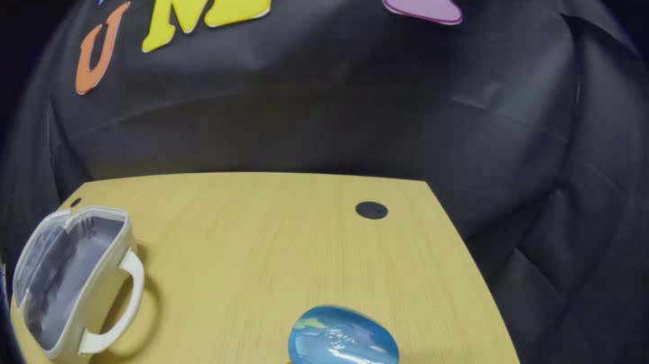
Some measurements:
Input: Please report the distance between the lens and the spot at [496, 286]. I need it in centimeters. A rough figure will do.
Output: 81
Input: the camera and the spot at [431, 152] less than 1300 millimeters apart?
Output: Yes
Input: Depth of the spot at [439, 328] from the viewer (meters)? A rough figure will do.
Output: 0.25
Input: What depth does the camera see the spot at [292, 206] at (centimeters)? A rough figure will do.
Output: 48
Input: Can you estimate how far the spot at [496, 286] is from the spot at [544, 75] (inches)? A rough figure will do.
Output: 31
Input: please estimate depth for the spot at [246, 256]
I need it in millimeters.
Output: 360
